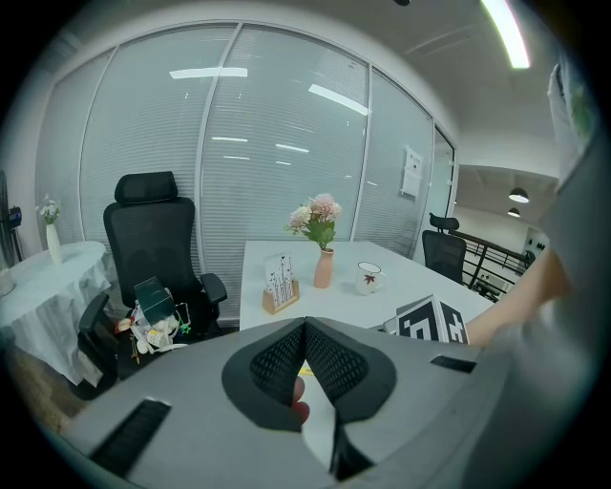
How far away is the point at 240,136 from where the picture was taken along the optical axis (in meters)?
0.676

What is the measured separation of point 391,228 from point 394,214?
14.8 centimetres

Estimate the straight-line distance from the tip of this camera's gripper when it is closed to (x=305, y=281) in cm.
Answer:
40.8

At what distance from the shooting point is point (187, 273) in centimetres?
68.7

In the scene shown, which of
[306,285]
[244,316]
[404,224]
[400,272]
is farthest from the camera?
[404,224]

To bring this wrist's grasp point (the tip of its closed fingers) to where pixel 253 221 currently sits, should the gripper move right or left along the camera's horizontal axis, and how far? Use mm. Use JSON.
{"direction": "left", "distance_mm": 330}

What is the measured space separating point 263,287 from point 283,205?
0.594 metres

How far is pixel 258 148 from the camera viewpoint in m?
0.736

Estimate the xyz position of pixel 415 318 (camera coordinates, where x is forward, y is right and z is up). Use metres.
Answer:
(0.133, 0.129, -0.087)

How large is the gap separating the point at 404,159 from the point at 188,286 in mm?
2023

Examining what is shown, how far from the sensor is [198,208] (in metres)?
0.719

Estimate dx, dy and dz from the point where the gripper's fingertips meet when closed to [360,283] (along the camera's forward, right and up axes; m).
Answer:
(0.334, 0.172, -0.074)

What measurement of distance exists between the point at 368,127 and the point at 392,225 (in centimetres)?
93.7

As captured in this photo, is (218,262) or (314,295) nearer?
(314,295)

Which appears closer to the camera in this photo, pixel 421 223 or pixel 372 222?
pixel 372 222

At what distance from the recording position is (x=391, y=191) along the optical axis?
3.892 feet

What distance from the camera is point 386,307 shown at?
39.8 cm

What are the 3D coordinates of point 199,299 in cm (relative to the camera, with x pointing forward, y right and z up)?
(71.2, -62.8, -32.9)

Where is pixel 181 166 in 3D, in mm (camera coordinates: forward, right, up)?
(618, -707, 445)

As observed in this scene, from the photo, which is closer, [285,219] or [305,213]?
[305,213]

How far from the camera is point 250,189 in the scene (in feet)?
2.625

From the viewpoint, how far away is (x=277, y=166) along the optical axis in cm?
80.7

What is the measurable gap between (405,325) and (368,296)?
13.06 inches

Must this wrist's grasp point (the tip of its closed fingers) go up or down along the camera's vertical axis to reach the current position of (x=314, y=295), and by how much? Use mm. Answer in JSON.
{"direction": "down", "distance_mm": 108}

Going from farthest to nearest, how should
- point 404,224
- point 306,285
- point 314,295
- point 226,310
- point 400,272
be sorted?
point 404,224 → point 226,310 → point 400,272 → point 306,285 → point 314,295

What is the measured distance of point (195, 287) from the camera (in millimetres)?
730

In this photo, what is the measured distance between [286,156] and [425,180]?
1.638m
